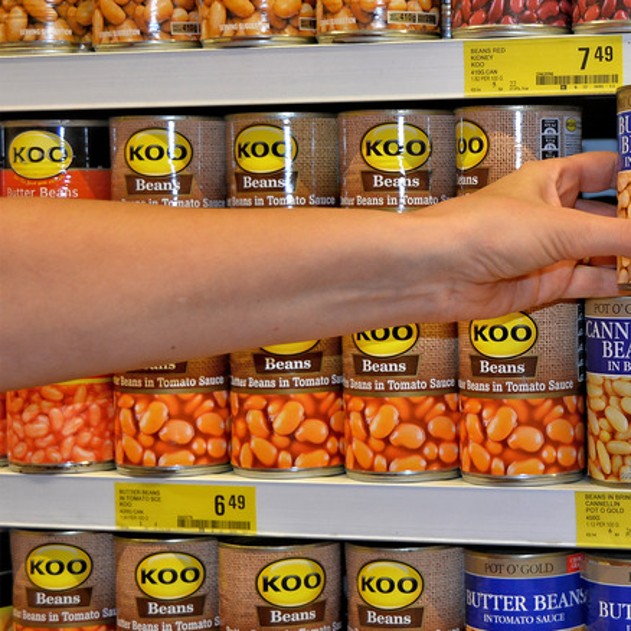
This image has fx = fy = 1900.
Which has the lower depth value, the spot at pixel (164, 306) or the spot at pixel (440, 464)? Answer in JSON. -> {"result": "spot at pixel (164, 306)"}
does the price tag on shelf edge seen at (543, 65) exceed 1.9 m in distance from the camera
Answer in JSON. -> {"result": false}
Compute the depth of the spot at pixel (536, 218) in camera coordinates. Measure in m. Answer in JSON. -> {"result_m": 1.067}
What's the distance from my viewpoint to the spot at pixel (552, 49)? Measure in m. Answer in JSON. -> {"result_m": 1.128}
How much is the distance from the price tag on shelf edge seen at (543, 65) to the spot at pixel (552, 49)? Measure in m. Answer in JSON. -> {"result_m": 0.011}
What's the distance between the spot at pixel (440, 464) and the spot at pixel (536, 218)? Measure in m. Answer in JSON. -> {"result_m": 0.213}
